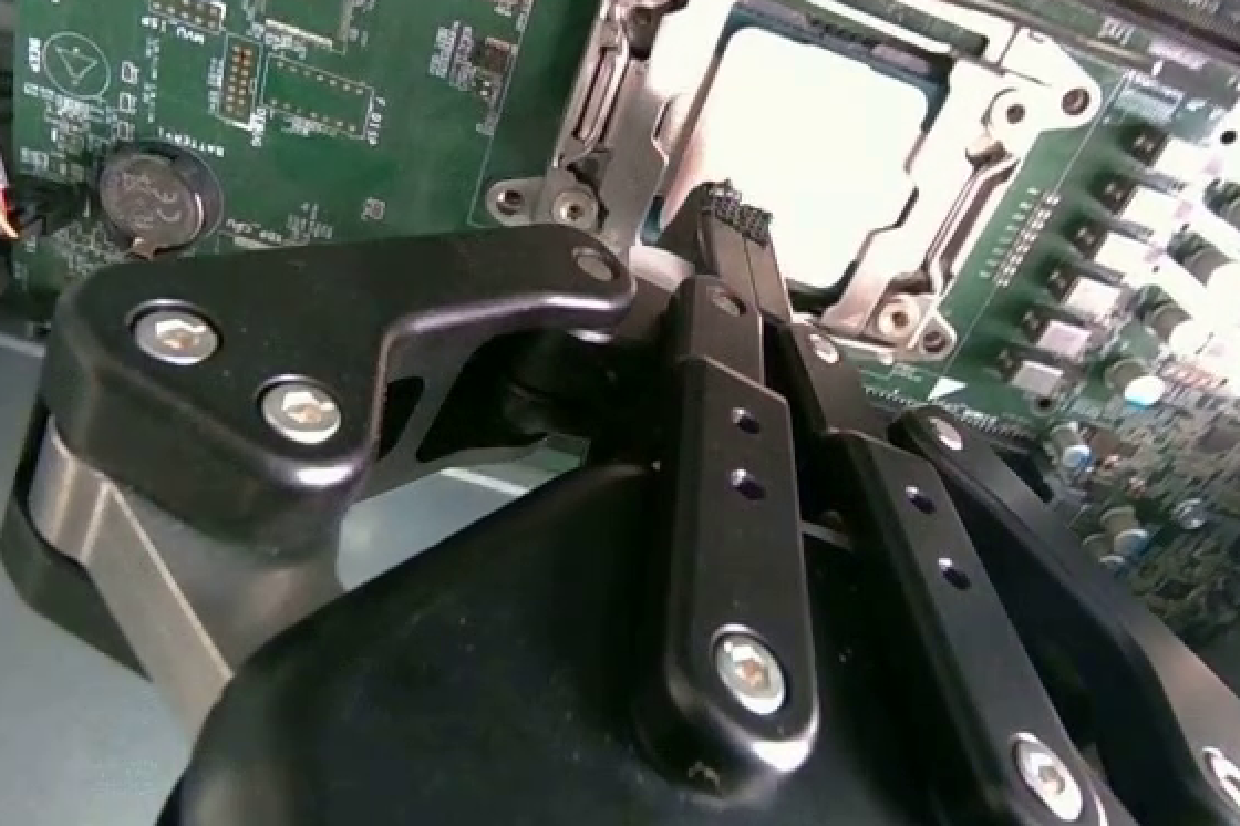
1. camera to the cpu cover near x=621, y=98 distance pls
6.3 in
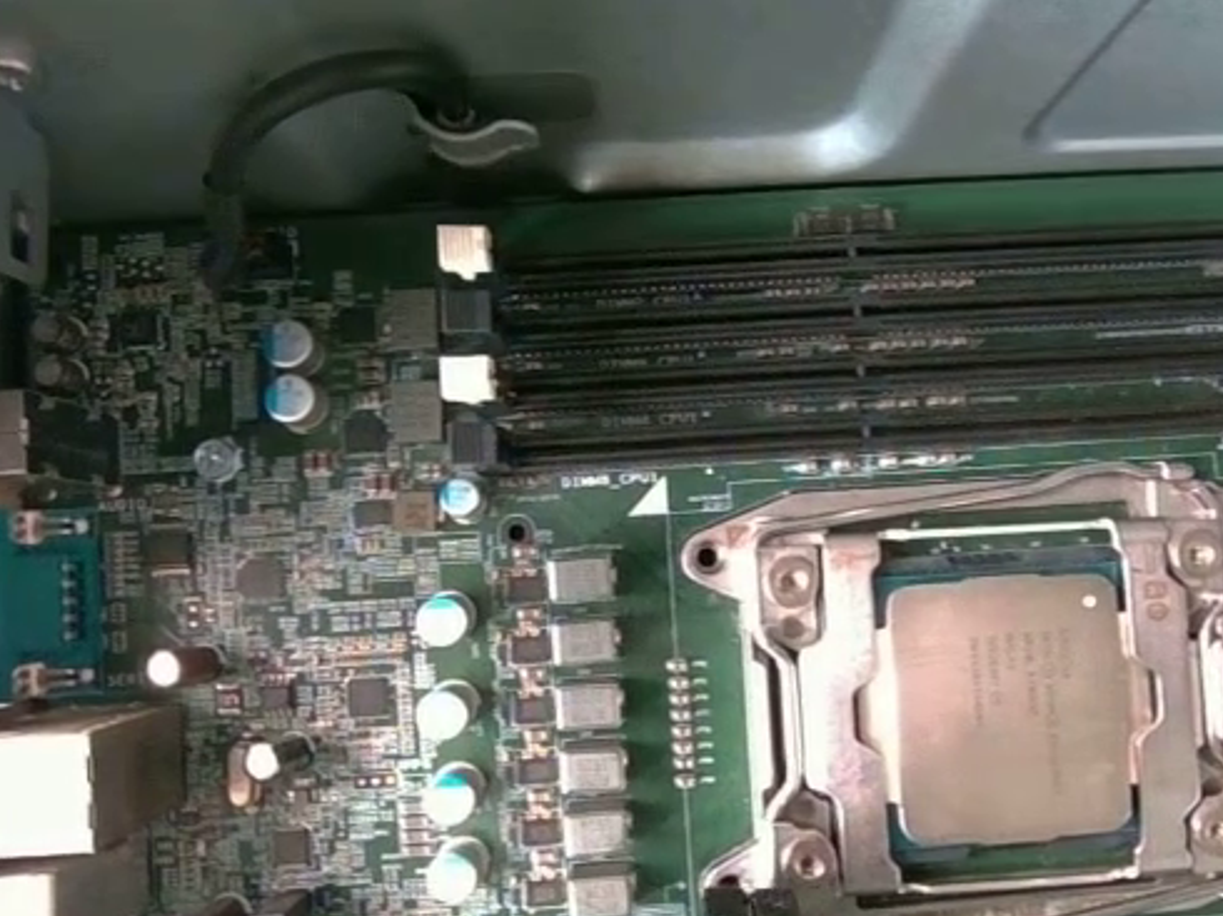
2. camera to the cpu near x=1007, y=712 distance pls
6.4 in
